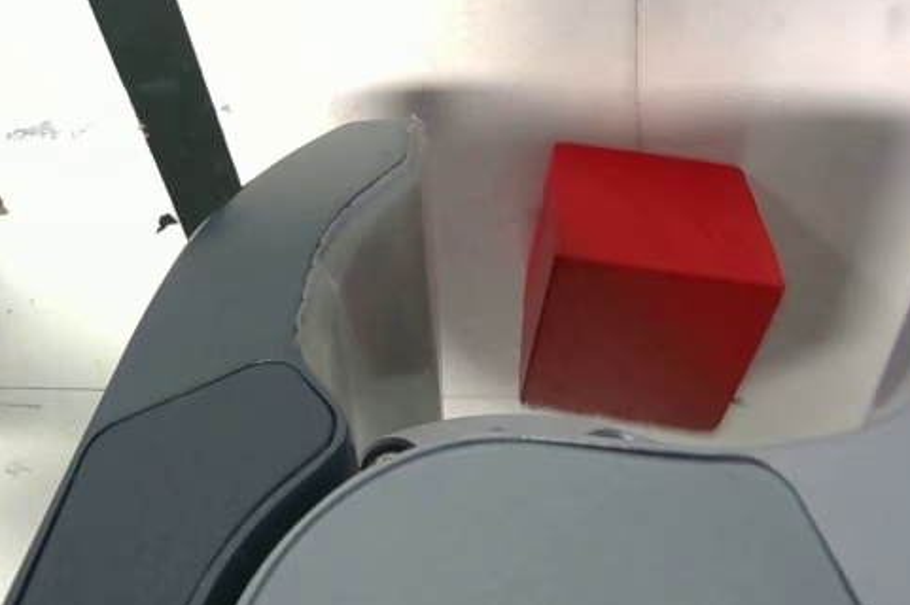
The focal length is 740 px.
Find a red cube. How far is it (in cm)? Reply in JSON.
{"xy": [655, 278], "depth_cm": 12.4}
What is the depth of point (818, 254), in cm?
16.4
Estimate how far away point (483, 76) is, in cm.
15.1
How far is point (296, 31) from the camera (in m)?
0.15
